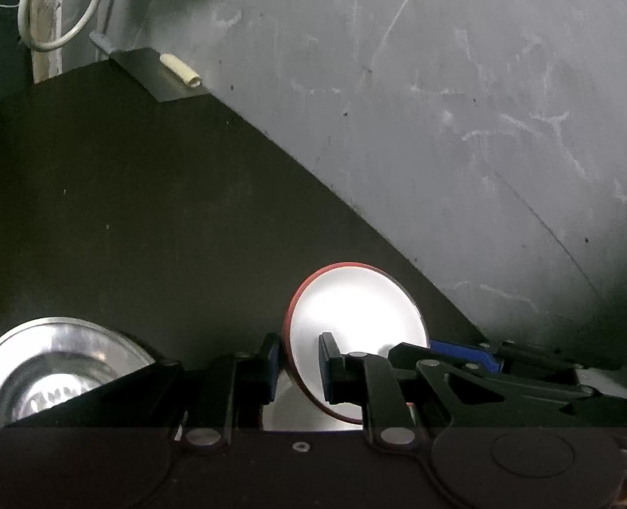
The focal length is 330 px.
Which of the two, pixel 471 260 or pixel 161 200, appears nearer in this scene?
pixel 161 200

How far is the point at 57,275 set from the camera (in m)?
0.21

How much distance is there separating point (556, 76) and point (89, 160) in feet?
1.47

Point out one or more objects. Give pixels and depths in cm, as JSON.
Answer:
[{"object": "shiny steel bowl", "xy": [45, 368], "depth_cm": 15.9}, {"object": "scuffed grey wall", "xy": [452, 111], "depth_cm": 26.5}, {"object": "dark counter", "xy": [119, 221], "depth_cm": 26.4}, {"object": "cream roll", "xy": [179, 68], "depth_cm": 40.0}]

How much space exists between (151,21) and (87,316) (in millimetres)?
488

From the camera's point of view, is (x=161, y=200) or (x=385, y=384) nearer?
(x=385, y=384)

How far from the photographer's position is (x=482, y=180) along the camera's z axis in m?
0.28

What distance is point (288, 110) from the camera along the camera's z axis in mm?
370

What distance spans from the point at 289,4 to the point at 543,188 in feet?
1.04

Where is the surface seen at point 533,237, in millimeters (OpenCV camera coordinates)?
(218, -18, 277)

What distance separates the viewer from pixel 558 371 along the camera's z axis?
14.6cm

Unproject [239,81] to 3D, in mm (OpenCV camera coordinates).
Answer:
(-94, -226, 384)

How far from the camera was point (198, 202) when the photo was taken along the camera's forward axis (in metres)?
0.31

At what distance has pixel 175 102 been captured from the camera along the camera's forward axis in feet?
1.25

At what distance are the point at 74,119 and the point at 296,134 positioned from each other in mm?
281

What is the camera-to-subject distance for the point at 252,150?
38.0 centimetres

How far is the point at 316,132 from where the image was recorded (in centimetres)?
36.6

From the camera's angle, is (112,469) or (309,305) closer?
(112,469)
